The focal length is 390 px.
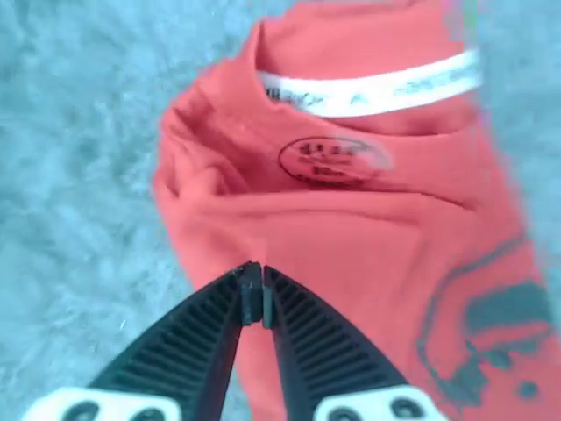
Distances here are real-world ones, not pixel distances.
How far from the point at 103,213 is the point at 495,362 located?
0.171 meters

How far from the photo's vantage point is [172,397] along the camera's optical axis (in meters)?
0.078

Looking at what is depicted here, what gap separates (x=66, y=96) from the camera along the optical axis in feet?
0.419

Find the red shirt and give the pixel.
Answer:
(351, 237)

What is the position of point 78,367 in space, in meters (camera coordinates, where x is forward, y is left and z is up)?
(0.168, 0.089, -0.067)

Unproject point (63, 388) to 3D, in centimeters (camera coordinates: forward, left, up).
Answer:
(17.1, 9.8, -7.7)

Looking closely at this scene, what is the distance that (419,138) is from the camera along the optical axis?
0.423 feet

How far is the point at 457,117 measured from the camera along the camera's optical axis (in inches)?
5.26

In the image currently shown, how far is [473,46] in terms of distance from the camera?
131 millimetres

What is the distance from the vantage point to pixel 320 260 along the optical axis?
5.81 inches

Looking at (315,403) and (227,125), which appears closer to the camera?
(315,403)

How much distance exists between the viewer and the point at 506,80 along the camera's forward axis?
13.5cm

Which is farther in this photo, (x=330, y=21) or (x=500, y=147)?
(x=500, y=147)

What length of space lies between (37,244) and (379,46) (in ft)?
0.457

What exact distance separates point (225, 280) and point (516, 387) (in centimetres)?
14.3

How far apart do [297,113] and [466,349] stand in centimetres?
12.3

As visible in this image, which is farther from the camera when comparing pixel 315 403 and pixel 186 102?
pixel 186 102

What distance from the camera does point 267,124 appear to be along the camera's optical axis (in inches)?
4.99
